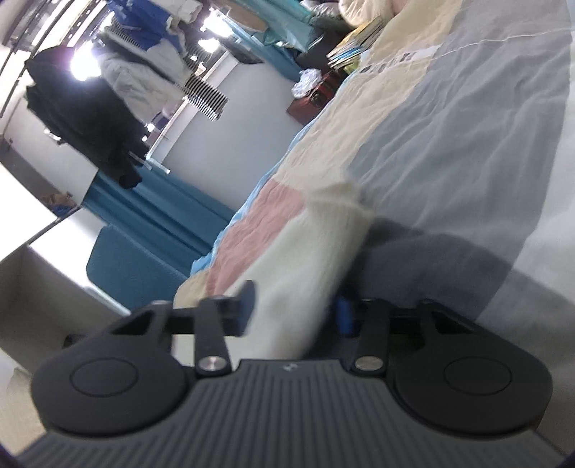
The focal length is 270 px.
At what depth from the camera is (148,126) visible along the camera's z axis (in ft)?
3.300

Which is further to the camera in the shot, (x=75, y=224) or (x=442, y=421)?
(x=75, y=224)

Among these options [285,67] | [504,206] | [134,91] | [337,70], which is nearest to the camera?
[504,206]

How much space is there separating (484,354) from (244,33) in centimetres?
130.7

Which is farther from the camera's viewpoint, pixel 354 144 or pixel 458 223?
pixel 354 144

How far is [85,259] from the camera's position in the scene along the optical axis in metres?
1.125

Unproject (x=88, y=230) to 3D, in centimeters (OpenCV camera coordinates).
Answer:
(-130.2, 4.0, 134.1)

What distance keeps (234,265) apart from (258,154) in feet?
5.658

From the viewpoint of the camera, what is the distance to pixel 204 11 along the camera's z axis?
2.252ft

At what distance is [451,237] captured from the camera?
0.099 m

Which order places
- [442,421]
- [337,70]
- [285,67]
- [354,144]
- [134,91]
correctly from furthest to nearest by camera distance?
[285,67] > [337,70] > [134,91] > [354,144] > [442,421]

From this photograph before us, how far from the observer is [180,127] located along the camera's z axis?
64.26 inches

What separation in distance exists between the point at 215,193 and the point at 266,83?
887 millimetres

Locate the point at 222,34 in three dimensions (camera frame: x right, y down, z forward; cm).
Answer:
(-30.6, -82.5, 92.5)

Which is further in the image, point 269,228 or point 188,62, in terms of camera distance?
point 188,62

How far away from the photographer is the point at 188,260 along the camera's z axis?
1.777 m

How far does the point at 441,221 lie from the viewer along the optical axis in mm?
107

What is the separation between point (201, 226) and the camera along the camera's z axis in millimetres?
1750

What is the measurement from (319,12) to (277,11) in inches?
20.20

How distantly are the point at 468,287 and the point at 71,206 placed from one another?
1.985 m

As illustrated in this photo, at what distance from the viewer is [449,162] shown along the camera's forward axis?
118mm

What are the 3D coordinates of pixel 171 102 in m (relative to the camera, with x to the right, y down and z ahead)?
(-0.587, -0.595, 1.114)

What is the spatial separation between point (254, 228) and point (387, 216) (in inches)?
7.86
